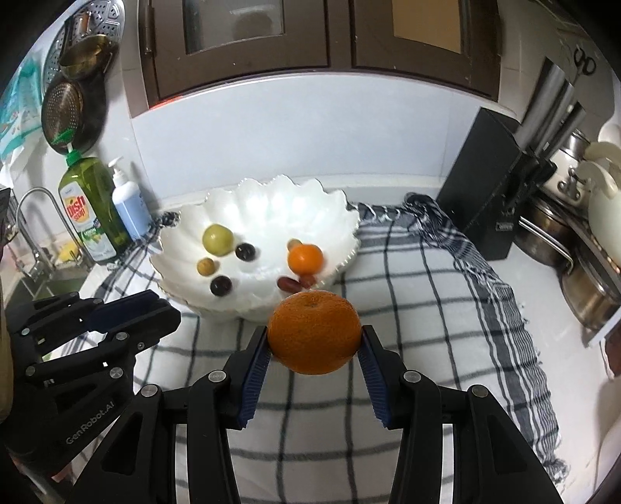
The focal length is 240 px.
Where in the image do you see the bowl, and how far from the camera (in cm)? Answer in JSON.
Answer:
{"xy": [338, 209], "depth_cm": 33.7}

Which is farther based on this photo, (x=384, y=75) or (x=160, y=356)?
(x=384, y=75)

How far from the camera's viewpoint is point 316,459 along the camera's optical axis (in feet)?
0.53

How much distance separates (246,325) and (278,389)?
0.290 feet

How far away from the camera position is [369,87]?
29.9cm

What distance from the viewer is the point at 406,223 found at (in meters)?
0.39

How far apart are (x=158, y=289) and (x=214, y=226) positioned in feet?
0.44

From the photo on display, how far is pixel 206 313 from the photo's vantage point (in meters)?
0.21

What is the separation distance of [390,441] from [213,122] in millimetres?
492

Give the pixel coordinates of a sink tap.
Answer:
[19,220]

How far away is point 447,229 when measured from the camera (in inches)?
14.35

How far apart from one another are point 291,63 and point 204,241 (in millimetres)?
347

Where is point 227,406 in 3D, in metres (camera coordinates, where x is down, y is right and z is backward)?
(0.046, -0.029, -0.066)

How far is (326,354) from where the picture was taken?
99 mm

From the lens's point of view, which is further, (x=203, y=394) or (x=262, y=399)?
(x=262, y=399)

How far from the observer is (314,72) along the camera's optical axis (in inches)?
12.64

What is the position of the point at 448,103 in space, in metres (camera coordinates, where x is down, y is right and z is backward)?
(-0.297, 0.244, -0.307)

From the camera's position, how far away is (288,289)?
0.929ft
